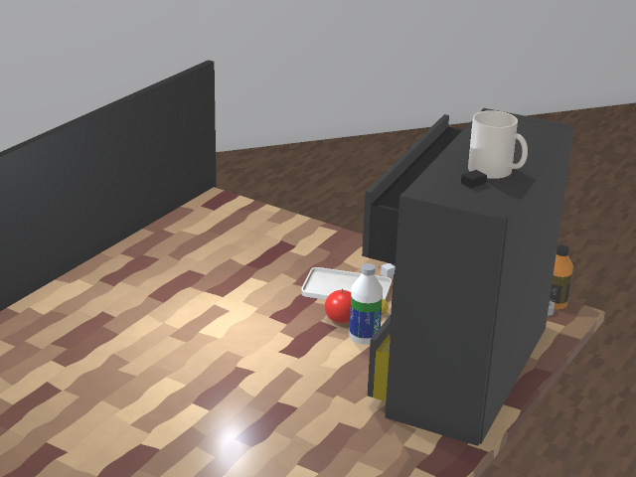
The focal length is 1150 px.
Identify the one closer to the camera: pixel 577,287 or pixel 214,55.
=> Pixel 577,287.
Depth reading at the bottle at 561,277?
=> 2.63 m.
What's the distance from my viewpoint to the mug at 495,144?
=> 2.10 m.
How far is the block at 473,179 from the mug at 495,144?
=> 0.08 m.
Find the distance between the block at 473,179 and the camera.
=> 2.09 m.
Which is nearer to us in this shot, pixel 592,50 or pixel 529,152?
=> Pixel 529,152.
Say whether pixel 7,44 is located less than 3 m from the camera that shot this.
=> No.
